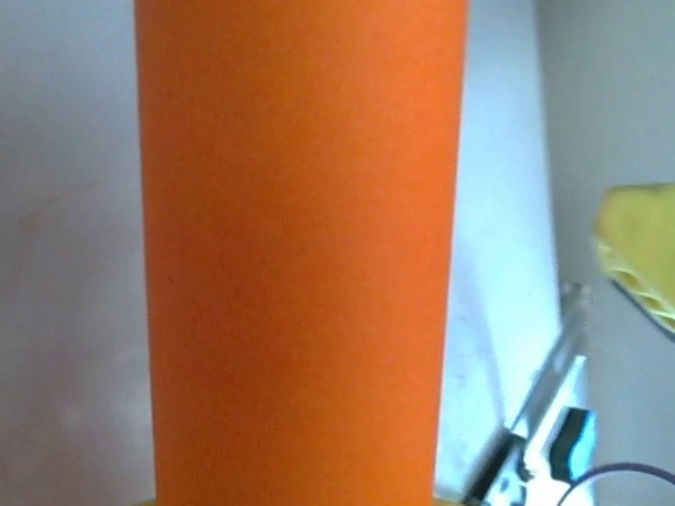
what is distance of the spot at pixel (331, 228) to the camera Around 5.2 centimetres.
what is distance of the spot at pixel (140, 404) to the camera Around 18.3 centimetres.
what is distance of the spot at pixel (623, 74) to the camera Around 52.0 centimetres.
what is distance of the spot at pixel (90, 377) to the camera Around 16.8 centimetres.
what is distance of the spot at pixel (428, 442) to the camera Around 6.1 centimetres.
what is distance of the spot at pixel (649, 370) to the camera Around 61.7 centimetres.
